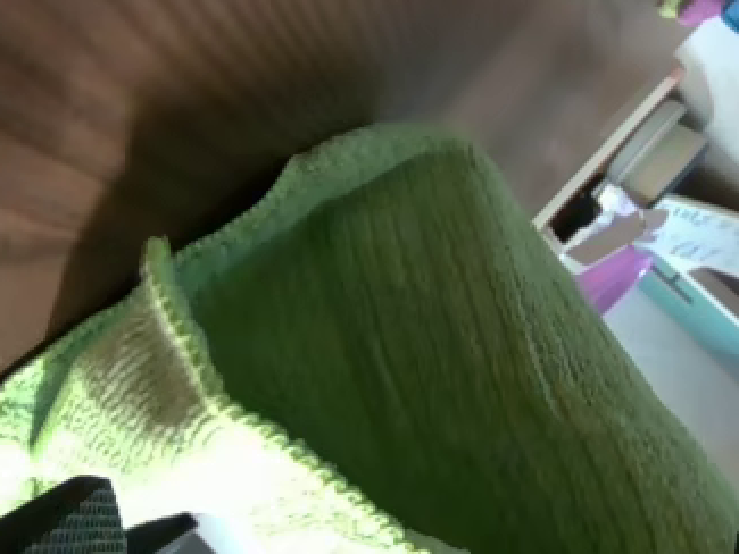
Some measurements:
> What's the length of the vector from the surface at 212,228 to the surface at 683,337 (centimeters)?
~315.9 centimeters
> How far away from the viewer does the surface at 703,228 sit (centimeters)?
~150.0 centimeters
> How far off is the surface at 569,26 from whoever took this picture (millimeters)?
~349 millimeters
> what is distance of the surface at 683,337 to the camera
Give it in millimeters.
~3042 millimeters
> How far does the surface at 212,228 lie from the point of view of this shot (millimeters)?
~210 millimeters
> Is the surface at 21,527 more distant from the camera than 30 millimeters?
Yes
